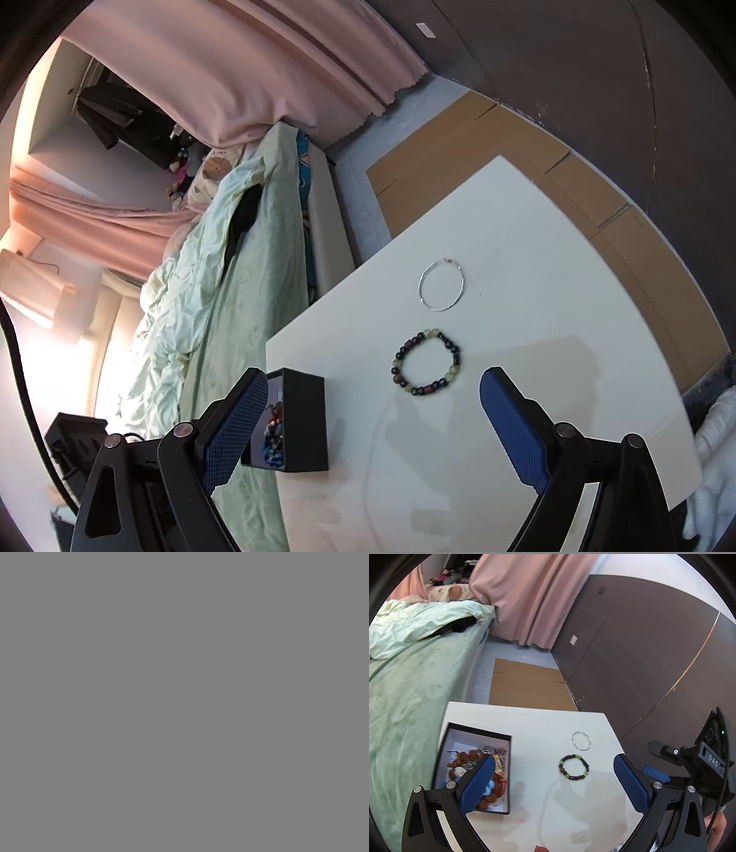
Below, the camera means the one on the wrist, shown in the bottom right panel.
Prompt: The black box near <459, 738> and the point at <652, 753>: which is further from the camera?
Response: I think the black box near <459, 738>.

Prompt: I'd like the distance from the camera to the point at <463, 704>. In meters, please.
Response: Around 0.259 meters.

Prompt: What's the depth to the point at <441, 712>? In meters, please.
Response: 0.231 meters from the camera.

Prompt: What's the depth to the point at <464, 619>? In meters, please.
Response: 0.453 meters or so.

Prompt: distance from the point at <487, 700> to the black box near <459, 738>? In meters, please.
Response: It comes to 0.724 meters.

Prompt: What's the distance to the point at <586, 697> from the camera position? In meters, please.
Response: I'd say 1.055 meters.

Prompt: Please compare the point at <578, 722> and the point at <487, 700> and say which is nearer to the camera.
Response: Should be the point at <578, 722>.

